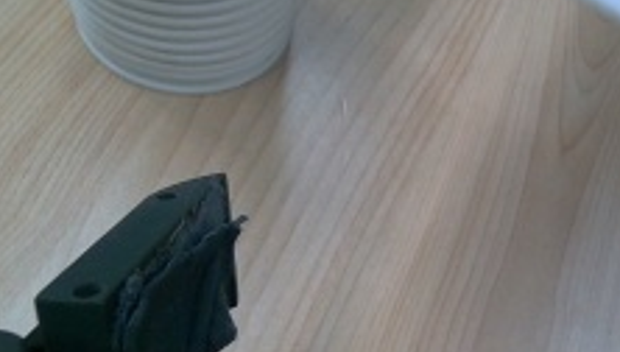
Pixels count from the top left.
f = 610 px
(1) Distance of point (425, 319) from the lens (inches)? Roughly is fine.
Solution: 7
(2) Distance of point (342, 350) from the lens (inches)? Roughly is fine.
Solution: 7
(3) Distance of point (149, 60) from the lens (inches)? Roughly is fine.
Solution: 8
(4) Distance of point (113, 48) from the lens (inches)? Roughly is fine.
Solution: 8
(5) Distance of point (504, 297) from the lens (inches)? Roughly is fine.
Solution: 7
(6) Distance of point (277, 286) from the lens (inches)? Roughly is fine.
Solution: 7
